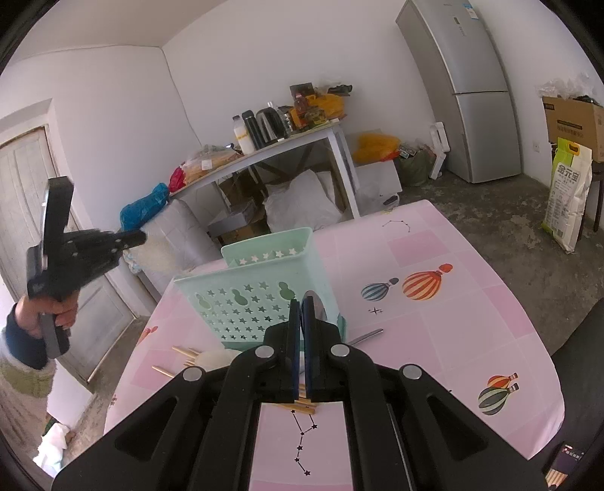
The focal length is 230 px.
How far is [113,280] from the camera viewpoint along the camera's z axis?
140.8 cm

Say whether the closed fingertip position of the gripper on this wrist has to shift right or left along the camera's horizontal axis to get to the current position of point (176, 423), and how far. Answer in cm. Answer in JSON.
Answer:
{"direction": "left", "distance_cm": 3.5}

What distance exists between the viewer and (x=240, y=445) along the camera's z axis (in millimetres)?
40

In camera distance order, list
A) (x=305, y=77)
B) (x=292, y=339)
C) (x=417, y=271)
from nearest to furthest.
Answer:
(x=292, y=339)
(x=417, y=271)
(x=305, y=77)

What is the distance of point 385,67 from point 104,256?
7.760 feet

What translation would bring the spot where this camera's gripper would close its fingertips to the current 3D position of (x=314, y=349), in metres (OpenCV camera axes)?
(0.005, 0.001, -0.047)

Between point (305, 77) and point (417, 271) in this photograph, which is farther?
point (305, 77)

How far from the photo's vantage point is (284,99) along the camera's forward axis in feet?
6.297

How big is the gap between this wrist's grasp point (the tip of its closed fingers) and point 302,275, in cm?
8.6

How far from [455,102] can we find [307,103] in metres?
1.105

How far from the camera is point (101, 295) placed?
1327 mm

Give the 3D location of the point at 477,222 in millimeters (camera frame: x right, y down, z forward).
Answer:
(1058, -163, 1073)

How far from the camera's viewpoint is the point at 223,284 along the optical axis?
0.244 m

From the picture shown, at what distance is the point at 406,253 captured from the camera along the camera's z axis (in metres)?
0.372

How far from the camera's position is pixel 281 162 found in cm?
200.7

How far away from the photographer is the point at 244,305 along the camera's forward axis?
0.256m

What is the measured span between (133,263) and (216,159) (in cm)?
88.2

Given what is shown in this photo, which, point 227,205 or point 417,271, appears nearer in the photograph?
point 417,271

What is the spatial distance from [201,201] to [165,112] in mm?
1185

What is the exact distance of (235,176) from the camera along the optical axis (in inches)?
75.58

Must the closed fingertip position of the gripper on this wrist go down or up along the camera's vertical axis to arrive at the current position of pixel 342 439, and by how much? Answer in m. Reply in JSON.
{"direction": "down", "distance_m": 0.140}

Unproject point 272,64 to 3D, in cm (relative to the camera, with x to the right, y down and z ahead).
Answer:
(-26.2, -182.0, 173.2)

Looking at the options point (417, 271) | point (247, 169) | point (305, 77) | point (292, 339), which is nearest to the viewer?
point (292, 339)

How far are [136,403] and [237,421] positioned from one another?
0.391m

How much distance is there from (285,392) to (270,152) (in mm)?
1094

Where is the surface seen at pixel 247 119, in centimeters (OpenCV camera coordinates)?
(-26.2, -65.6, 102.1)

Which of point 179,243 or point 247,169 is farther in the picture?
point 247,169
